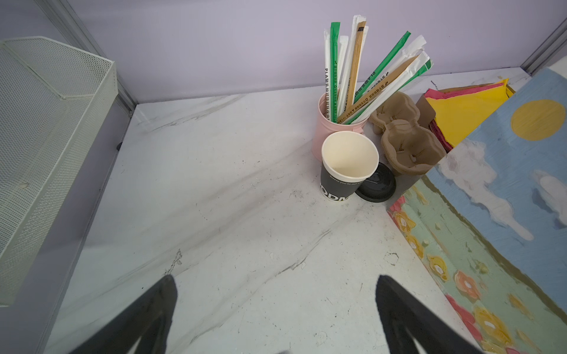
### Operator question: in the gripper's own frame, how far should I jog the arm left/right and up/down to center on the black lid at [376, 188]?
0.195 meters to the right / 0.108 meters down

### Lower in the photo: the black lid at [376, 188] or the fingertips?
the fingertips

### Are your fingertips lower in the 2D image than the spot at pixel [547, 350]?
no

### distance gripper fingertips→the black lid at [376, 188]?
about 0.349 meters

